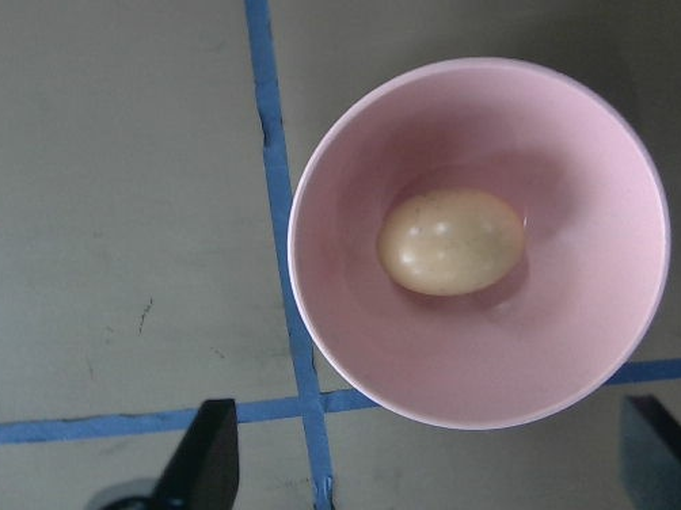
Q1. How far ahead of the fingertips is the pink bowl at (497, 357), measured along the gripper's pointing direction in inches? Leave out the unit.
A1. 3.8

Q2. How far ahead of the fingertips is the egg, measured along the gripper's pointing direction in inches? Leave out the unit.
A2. 3.4

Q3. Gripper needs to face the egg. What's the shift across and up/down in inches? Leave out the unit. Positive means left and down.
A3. (-0.6, -1.1)

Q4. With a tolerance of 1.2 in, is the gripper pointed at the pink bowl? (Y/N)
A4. N

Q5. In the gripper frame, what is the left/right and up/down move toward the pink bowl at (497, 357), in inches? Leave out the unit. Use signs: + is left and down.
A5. (-1.5, 0.9)

